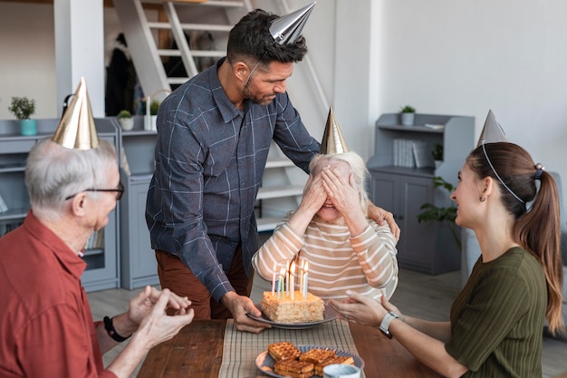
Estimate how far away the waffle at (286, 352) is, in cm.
195.9
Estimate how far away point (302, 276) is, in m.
2.387
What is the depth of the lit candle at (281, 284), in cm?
230.3
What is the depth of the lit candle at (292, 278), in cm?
232.7
